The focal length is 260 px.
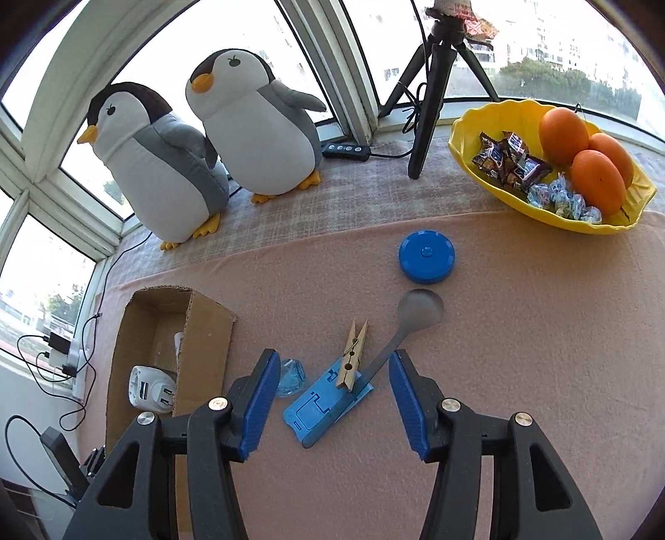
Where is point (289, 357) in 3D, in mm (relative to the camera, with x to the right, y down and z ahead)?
(-41, 63, 227)

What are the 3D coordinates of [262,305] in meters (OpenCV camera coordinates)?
(-0.074, 0.018, 0.261)

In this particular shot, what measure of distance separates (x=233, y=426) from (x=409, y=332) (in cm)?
15.6

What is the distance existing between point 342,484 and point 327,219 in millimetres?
267

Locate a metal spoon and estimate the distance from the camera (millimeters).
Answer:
(420, 310), 198 millimeters

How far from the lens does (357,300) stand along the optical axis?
0.23 meters

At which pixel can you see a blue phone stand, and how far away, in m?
[320, 408], 0.193 m

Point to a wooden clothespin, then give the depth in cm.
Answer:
(353, 357), 19.0 cm

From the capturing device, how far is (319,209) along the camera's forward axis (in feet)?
0.97

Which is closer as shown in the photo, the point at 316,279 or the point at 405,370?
the point at 405,370

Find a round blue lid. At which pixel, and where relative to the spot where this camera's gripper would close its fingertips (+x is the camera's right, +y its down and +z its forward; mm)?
(425, 258), offset (77, -62, 78)

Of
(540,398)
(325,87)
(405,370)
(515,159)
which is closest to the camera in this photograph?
(405,370)

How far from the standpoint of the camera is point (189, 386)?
0.620ft

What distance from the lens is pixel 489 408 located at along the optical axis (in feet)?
0.50

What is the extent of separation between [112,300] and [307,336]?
515mm

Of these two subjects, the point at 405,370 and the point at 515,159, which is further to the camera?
the point at 515,159

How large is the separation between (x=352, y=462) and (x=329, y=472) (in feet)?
0.07

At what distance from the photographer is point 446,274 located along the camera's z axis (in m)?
0.20

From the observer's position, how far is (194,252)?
353 millimetres

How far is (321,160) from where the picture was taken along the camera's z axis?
0.34m

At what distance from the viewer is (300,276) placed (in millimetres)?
260
